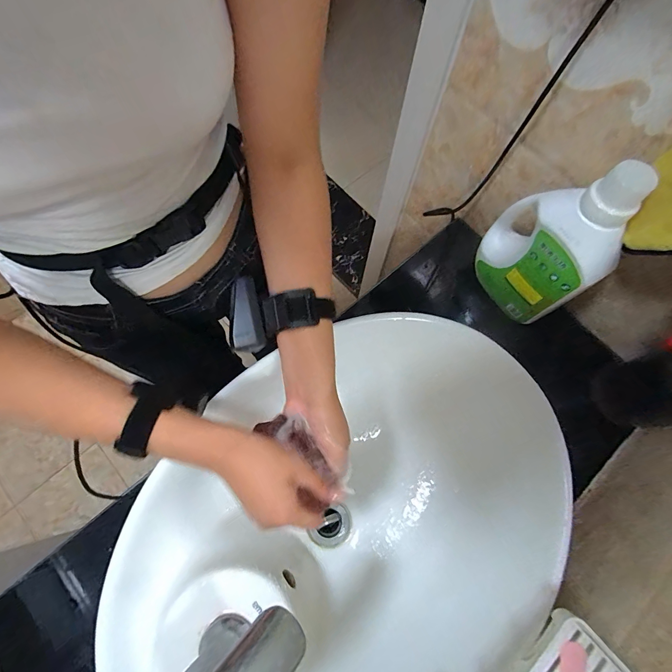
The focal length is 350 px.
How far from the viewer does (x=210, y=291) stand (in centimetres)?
41.6

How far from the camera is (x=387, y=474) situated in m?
0.518

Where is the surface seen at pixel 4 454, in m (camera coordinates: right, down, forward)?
(-1.087, 0.392, 1.142)

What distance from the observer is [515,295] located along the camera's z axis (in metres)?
0.573

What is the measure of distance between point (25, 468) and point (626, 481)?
60.86 inches

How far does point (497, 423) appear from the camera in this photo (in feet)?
1.468

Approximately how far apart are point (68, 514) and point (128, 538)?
928 millimetres

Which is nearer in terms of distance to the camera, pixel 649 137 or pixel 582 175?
pixel 649 137

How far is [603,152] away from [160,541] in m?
0.708

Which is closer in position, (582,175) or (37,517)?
(582,175)

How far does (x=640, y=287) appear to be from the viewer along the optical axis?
513mm

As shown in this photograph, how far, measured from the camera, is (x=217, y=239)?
14.86 inches

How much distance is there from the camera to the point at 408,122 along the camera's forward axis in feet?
2.141

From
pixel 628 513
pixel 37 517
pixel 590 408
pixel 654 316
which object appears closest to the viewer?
pixel 628 513

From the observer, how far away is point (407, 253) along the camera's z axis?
913mm

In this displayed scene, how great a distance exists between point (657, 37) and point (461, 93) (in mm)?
247

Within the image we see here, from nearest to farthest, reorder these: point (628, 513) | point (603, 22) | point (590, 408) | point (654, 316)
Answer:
1. point (603, 22)
2. point (628, 513)
3. point (654, 316)
4. point (590, 408)

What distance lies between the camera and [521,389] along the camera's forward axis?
0.441 metres

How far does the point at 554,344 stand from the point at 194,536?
0.699m

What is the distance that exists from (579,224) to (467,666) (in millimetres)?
520

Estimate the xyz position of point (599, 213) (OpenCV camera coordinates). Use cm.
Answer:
(30.5, -14.0, 41.3)

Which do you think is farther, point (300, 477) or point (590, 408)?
point (590, 408)

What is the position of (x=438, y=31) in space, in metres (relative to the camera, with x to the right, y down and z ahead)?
(0.146, -0.430, 0.512)
